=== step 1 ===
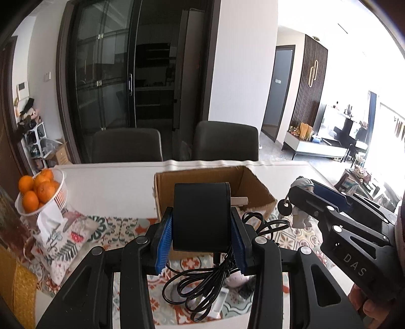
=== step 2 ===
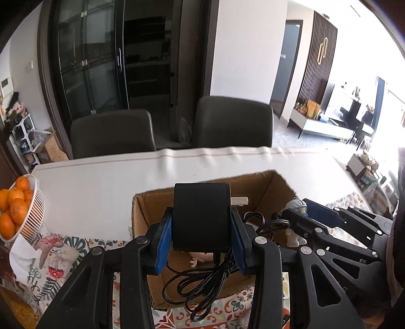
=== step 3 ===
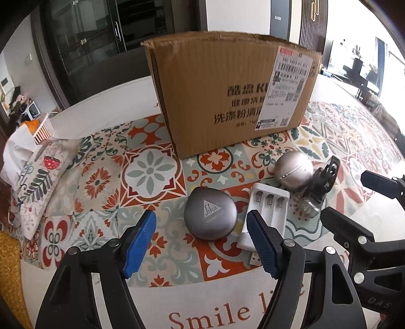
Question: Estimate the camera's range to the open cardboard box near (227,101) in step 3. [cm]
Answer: Approximately 16.1 centimeters.

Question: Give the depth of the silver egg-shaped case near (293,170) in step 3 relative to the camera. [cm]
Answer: It's about 16.4 centimeters away.

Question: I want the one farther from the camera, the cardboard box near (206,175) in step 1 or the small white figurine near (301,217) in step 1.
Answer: The farther one is the cardboard box.

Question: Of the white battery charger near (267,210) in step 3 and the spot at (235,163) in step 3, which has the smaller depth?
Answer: the white battery charger near (267,210) in step 3

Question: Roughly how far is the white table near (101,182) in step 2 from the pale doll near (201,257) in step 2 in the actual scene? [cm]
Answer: Close to 35.0 centimeters.

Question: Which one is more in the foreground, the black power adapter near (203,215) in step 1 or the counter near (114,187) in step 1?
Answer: the black power adapter

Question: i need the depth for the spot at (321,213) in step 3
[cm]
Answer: The camera is 9.6 centimeters from the spot at (321,213) in step 3.

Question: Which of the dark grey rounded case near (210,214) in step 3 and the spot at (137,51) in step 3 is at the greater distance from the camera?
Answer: The spot at (137,51) in step 3 is the farther one.

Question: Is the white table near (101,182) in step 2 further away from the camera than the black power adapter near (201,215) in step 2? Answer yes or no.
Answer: yes

